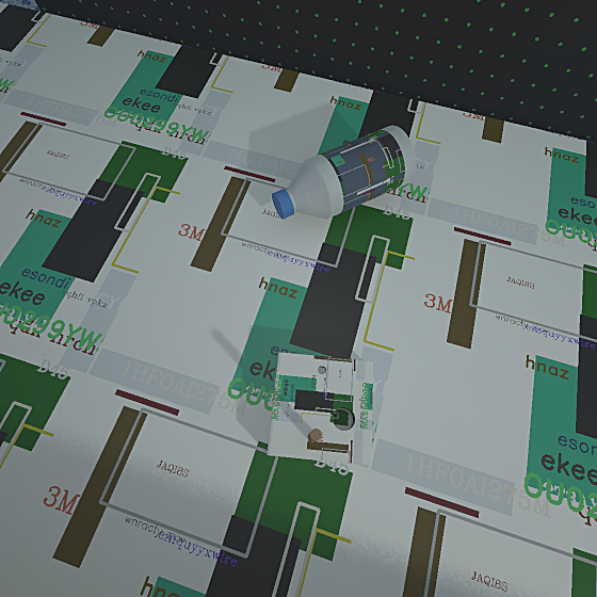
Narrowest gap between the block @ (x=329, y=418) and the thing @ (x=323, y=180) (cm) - 15 centimetres
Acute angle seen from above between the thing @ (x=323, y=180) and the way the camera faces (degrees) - 60 deg
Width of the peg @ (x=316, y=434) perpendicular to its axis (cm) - 1 centimetre
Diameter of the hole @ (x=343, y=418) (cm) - 2 centimetres
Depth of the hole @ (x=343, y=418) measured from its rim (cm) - 2 centimetres
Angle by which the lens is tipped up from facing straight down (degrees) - 22 deg
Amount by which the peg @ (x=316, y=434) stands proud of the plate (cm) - 5 centimetres
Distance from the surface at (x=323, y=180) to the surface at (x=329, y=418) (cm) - 24 centimetres
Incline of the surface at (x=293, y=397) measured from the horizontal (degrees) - 0 deg
